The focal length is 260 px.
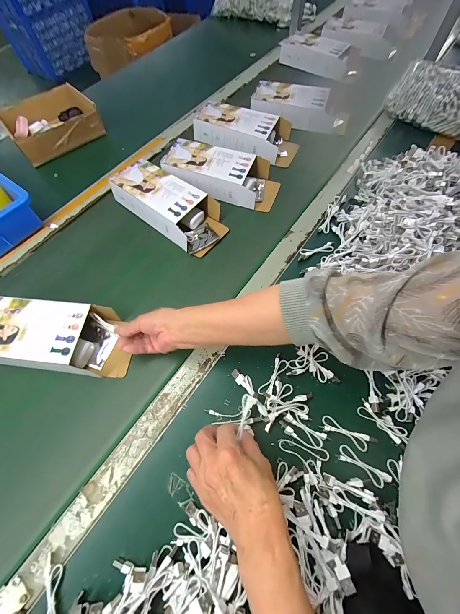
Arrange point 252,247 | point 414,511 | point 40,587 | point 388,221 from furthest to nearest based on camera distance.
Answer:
1. point 252,247
2. point 388,221
3. point 40,587
4. point 414,511

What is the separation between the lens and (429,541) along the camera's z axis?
0.775 ft

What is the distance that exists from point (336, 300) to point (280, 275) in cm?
20.9

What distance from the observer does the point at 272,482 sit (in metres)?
0.261

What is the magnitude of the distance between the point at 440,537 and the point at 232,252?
492 mm

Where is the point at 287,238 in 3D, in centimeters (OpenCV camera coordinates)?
(11.5, -13.8, 51.8)

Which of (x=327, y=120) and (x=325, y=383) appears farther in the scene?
(x=327, y=120)

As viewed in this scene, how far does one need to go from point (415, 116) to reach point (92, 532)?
1022 mm

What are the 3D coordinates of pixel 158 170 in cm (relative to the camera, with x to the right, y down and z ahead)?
(-15.4, -29.0, 54.8)

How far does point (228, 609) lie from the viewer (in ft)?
0.901

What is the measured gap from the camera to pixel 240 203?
55.9 centimetres

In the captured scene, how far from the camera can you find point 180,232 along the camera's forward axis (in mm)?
490

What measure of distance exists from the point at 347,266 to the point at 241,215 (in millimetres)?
238

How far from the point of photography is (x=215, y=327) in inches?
13.18

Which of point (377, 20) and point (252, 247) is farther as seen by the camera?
point (377, 20)

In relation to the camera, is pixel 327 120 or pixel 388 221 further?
pixel 327 120

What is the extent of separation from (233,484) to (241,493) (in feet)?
0.035

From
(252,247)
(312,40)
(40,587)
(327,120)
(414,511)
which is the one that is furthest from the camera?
(312,40)

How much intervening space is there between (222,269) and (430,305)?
392mm

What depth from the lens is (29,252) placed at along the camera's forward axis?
20.50 inches

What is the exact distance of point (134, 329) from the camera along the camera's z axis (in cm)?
39.0

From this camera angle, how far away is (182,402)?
390mm

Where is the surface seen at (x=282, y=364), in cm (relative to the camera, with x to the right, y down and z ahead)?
(8.3, 9.1, 40.4)
